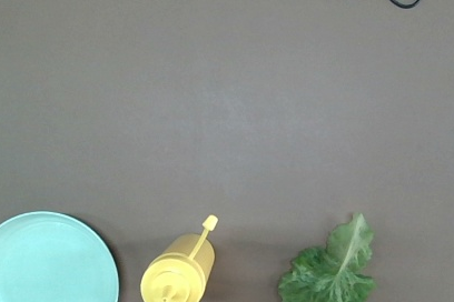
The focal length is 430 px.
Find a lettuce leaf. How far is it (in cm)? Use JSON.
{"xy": [323, 290], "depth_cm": 57.8}
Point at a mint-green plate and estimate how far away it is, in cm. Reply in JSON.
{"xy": [43, 275], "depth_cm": 58.8}
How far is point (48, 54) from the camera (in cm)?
57.5
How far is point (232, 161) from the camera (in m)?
0.58
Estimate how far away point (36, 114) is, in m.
0.58
